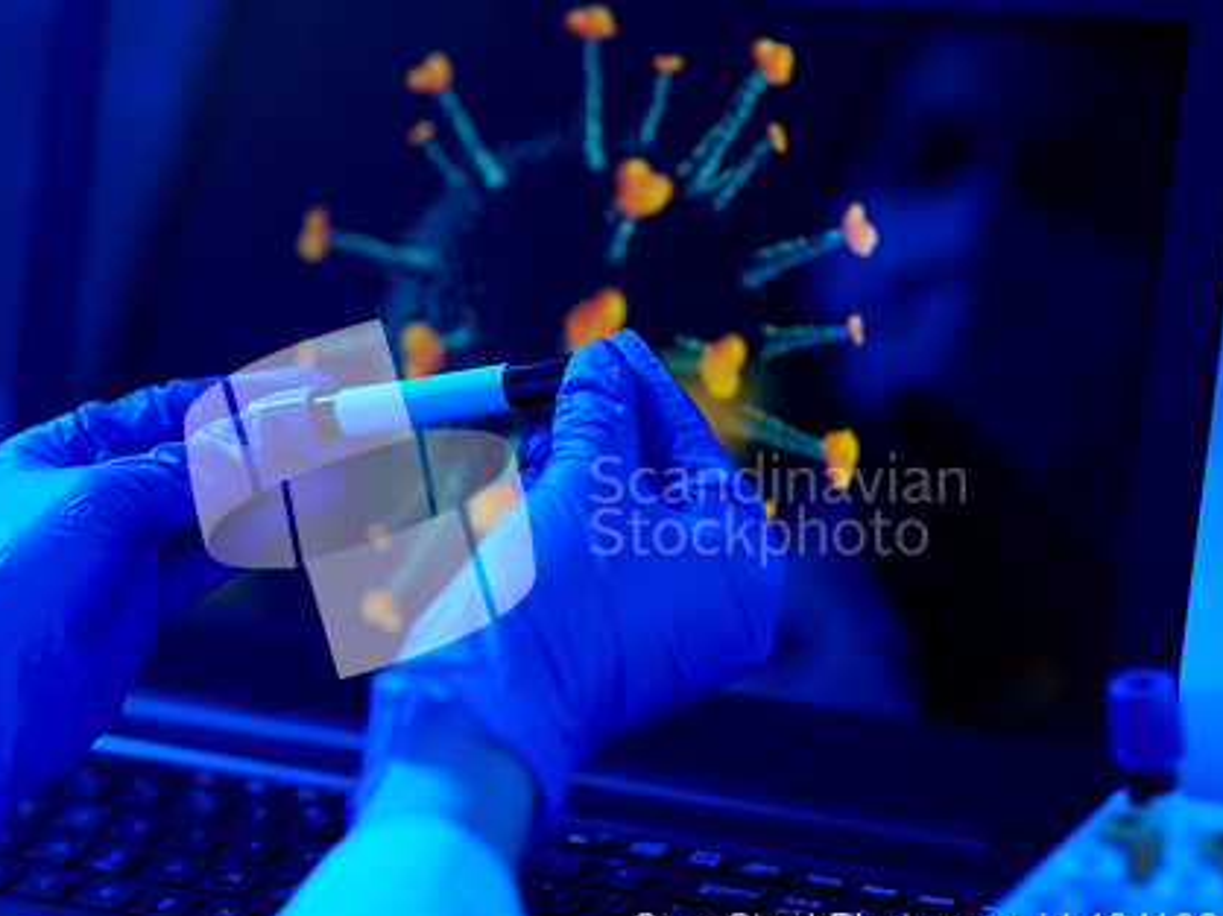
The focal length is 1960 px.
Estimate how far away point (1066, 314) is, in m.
0.602
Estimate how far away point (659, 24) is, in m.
0.648
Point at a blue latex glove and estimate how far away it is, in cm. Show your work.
Pixel: (601, 589)
Endpoints: (361, 806), (706, 425)
Apparent size = √((706 − 361)² + (806 − 425)²) = 514 px
Real size ≈ 13.7 cm
Distance from the camera = focal length × real size / apparent size = 1960 × 13.7 / 514 = 52.2 cm
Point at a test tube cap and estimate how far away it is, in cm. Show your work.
Pixel: (1145, 721)
Endpoints: (1139, 668), (1151, 774)
Apparent size = √((1151 − 1139)² + (774 − 668)²) = 107 px
Real size ≈ 2.5 cm
Distance from the camera = focal length × real size / apparent size = 1960 × 2.5 / 107 = 45.8 cm
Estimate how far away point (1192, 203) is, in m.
0.585
